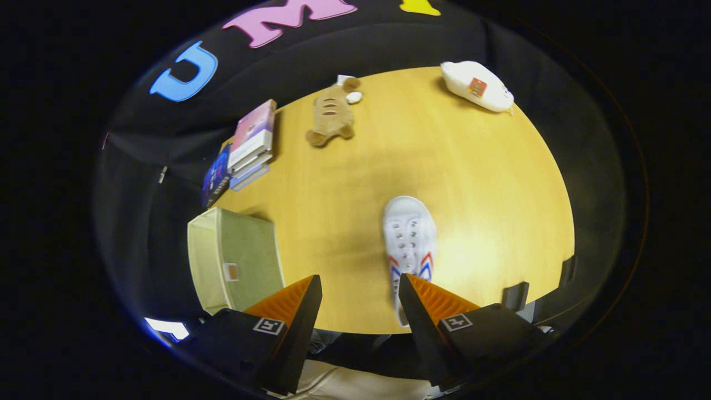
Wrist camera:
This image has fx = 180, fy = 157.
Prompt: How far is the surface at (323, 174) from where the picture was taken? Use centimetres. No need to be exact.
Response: 42 cm

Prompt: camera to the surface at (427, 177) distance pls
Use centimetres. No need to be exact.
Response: 33 cm

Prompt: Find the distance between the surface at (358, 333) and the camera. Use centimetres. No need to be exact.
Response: 30 cm

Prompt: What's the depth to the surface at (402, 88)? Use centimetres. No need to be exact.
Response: 40 cm

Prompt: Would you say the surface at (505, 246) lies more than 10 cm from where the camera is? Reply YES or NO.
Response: YES

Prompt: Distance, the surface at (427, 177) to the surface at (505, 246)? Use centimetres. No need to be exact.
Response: 21 cm

